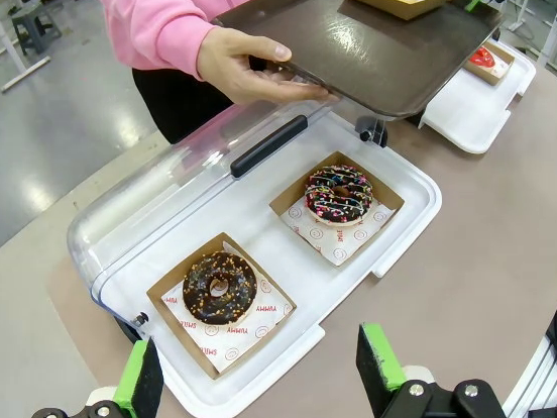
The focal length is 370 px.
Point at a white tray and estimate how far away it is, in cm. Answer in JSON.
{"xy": [238, 210], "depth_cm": 52.4}
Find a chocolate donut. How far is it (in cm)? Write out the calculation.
Pixel: (224, 309)
Edges: (219, 251), (219, 324)
Apparent size = 324 − 251 = 73 px
True size ≈ 9.0 cm
Depth = focal length × true size ÷ apparent size = 370 × 9.0 ÷ 73 = 45.6 cm
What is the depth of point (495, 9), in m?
0.405
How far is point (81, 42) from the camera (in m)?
2.597
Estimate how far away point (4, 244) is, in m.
1.640
